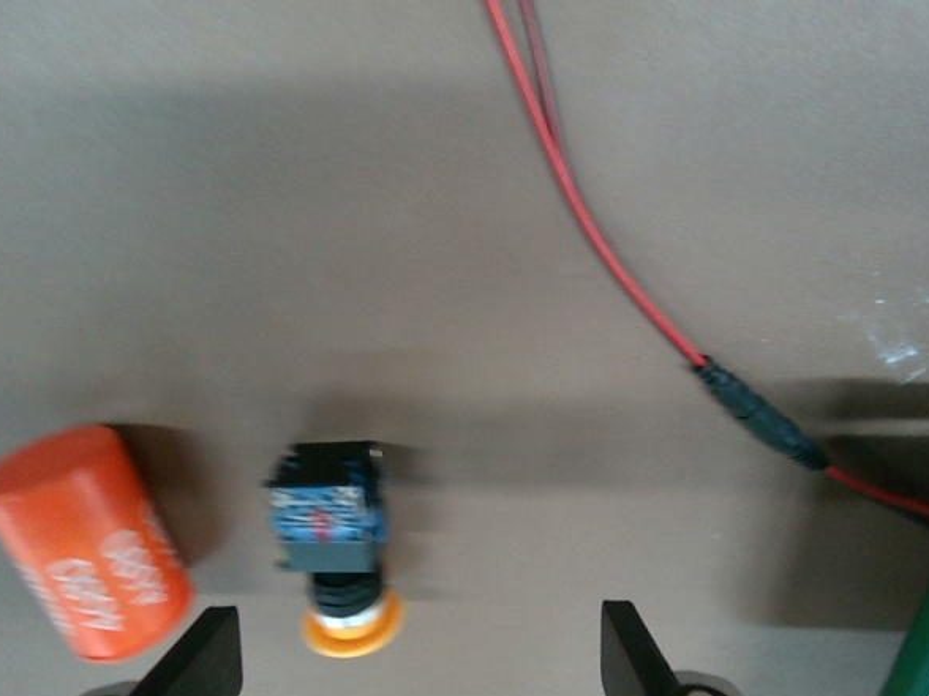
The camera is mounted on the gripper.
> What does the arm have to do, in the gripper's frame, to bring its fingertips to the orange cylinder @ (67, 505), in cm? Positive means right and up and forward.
-12.5, +1.7, +4.5
